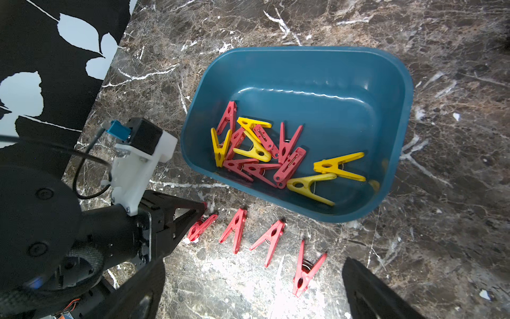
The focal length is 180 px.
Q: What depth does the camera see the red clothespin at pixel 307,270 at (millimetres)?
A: 207 mm, roughly.
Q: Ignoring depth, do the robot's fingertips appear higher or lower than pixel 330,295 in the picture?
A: The robot's fingertips are higher in the picture.
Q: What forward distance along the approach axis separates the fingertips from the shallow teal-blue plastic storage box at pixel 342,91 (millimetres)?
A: I'd say 184 mm.
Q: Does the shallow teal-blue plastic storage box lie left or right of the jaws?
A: My answer: right.
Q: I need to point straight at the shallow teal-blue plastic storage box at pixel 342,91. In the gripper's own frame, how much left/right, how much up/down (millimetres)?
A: You'd move 115 mm right and 63 mm up.
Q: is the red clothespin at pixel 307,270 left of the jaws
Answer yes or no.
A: No
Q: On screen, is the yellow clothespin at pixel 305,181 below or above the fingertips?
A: The yellow clothespin at pixel 305,181 appears above the fingertips in the 2D image.
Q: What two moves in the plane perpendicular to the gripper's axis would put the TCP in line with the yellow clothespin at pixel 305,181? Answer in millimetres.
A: Move 63 mm right and 27 mm down.
